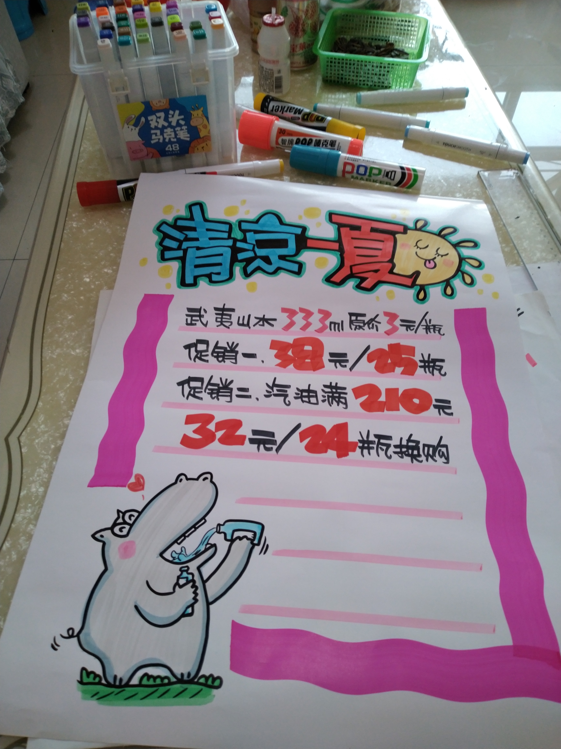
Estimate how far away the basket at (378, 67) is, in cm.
80.8
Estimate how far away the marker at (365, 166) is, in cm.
67.9
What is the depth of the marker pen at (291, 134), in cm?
70.6
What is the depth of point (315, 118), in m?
0.730
